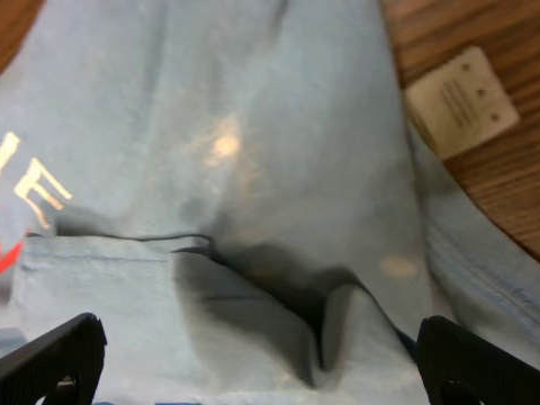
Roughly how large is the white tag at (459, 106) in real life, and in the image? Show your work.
Physical size ≈ 2.8 cm
Edge pixels: (437, 67), (480, 143)
Size in pixels = √((480 - 437)² + (143 - 67)²) = 87 px
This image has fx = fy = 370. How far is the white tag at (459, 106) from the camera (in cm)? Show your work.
Depth = focal length × physical size / size in pixels = 370 × 2.8 / 87 = 11.9 cm
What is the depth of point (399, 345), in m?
0.140
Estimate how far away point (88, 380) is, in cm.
8.7
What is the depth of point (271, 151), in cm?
13.5
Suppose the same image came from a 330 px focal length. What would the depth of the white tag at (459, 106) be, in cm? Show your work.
Depth = focal length × physical size / size in pixels = 330 × 2.8 / 87 = 10.6 cm
